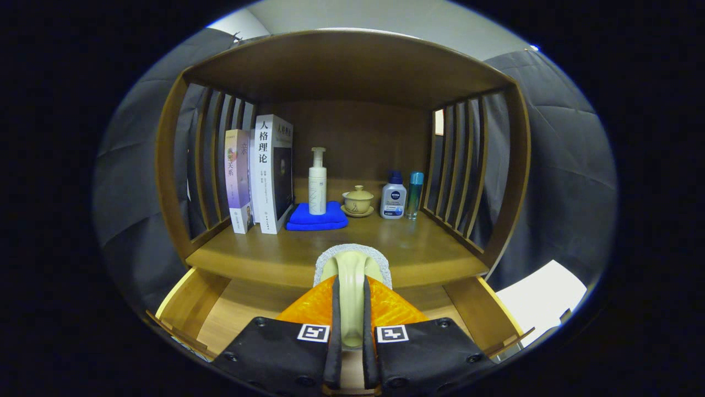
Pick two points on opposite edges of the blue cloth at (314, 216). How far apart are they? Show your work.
Physical size ≈ 12.0 cm
Edges: (289, 218), (344, 214)
Size in the image = √((344 - 289)² + (218 - 214)²) = 55 px
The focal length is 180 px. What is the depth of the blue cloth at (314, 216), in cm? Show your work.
Depth = focal length · physical size / size in the image = 180 · 12.0 / 55 = 39.3 cm
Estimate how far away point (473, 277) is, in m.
0.244
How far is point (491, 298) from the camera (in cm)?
18.2
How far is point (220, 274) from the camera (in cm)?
19.5
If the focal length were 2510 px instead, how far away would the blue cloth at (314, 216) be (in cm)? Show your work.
Depth = focal length · physical size / size in the image = 2510 · 12.0 / 55 = 547.6 cm
